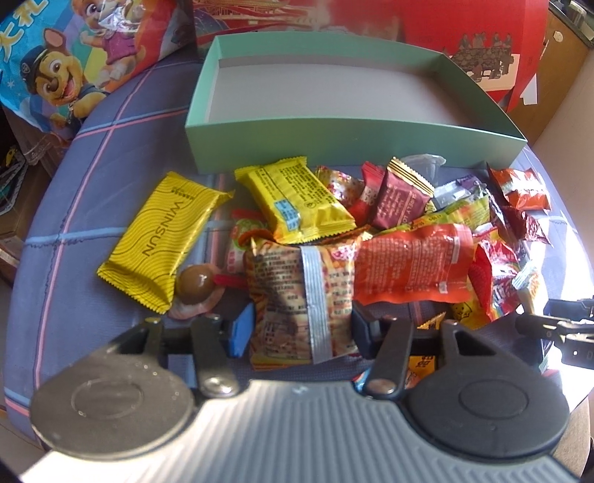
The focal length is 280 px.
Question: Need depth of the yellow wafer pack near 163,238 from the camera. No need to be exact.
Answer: 18 centimetres

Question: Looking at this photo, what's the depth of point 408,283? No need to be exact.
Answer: 18 centimetres

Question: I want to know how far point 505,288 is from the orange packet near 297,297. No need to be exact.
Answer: 18 centimetres

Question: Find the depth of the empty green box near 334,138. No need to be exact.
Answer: 22 centimetres

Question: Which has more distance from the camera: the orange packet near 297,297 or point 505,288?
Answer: point 505,288

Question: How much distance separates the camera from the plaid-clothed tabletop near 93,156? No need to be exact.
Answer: 25 centimetres

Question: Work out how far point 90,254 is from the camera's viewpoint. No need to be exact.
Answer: 19 centimetres

